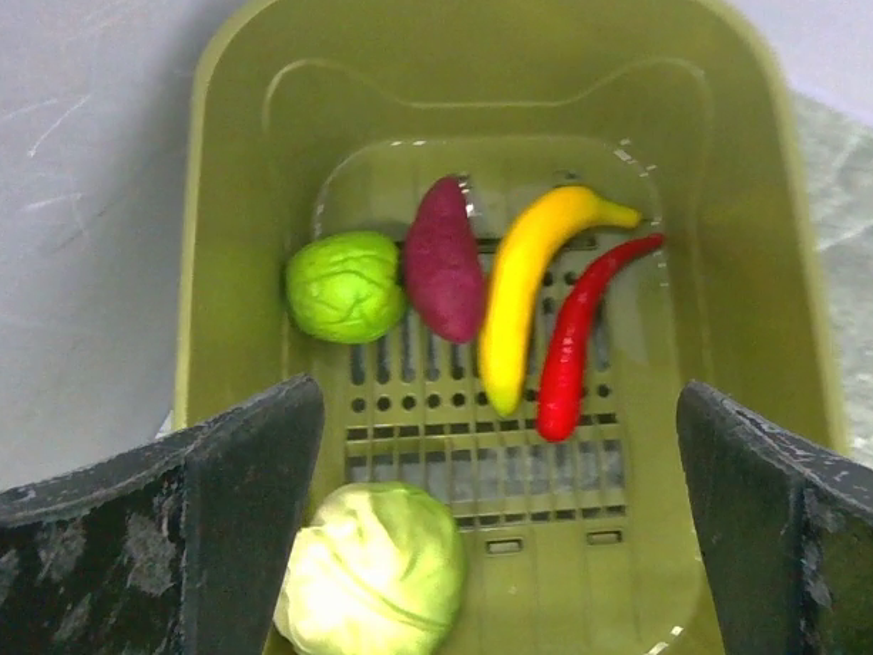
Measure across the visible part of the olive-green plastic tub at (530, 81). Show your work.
Real size ~ 27.5 cm
Edge pixels: (181, 313), (822, 313)
Apparent size = 822 - 181 = 641 px
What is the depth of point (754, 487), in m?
0.099
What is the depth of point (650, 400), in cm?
40.7
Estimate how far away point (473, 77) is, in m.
0.372
